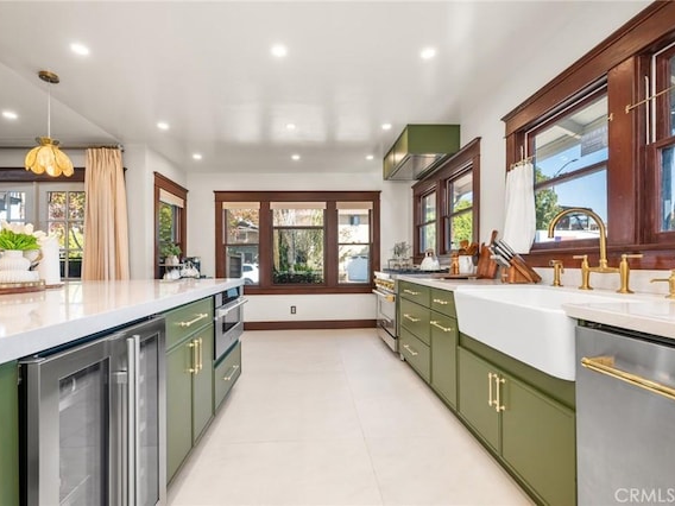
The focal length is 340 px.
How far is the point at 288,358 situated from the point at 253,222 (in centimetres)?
264

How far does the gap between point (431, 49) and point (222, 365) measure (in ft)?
8.66

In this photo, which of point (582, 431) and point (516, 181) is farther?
point (516, 181)

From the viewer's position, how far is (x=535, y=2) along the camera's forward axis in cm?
194

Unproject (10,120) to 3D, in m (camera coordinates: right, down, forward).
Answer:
(-3.49, -1.41, 3.52)

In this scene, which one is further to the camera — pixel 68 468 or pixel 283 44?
pixel 283 44

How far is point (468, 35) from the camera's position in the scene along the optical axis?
7.22 ft

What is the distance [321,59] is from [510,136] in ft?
5.26

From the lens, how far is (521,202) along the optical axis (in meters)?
2.58

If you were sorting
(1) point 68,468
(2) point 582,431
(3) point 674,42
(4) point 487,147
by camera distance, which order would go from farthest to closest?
(4) point 487,147 → (3) point 674,42 → (2) point 582,431 → (1) point 68,468

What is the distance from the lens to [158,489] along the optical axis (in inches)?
53.8

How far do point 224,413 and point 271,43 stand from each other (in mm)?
2591

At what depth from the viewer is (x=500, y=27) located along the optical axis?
2139mm

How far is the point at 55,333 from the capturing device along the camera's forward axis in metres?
0.80

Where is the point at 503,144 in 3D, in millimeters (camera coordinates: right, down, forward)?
(1386, -913, 2929)

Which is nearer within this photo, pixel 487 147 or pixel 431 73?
pixel 431 73

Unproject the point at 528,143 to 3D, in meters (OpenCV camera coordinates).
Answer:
(1.48, -0.86, 2.73)

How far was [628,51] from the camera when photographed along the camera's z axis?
5.87 feet

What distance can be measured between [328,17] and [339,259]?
4095 millimetres

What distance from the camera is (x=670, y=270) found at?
62.0 inches

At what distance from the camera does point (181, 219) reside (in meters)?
5.43

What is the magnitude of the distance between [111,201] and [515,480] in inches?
181

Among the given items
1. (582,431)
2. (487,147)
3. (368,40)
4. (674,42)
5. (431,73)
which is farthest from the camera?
(487,147)
